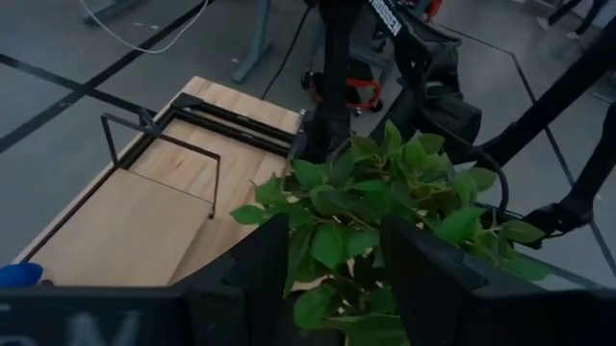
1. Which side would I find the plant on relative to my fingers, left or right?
Right.
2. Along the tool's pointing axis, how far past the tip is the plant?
14.4 cm.
